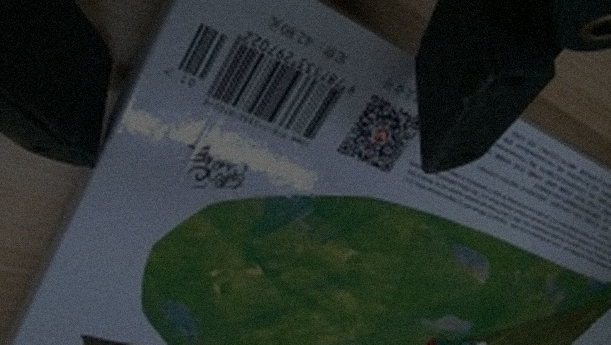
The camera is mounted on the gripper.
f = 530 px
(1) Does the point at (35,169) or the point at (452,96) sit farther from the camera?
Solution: the point at (35,169)
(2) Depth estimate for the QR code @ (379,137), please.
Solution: 102 millimetres
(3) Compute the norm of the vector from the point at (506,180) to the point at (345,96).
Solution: 47 millimetres
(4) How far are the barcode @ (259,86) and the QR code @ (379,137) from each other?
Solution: 26 millimetres
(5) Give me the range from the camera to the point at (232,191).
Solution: 100 millimetres
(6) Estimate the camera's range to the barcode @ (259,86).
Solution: 92 millimetres
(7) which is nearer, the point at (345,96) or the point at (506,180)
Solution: the point at (345,96)
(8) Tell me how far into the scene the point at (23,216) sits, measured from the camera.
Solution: 122 millimetres
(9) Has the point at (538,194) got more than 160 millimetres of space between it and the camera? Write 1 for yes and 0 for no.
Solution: 0
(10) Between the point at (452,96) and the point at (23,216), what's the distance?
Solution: 99 millimetres
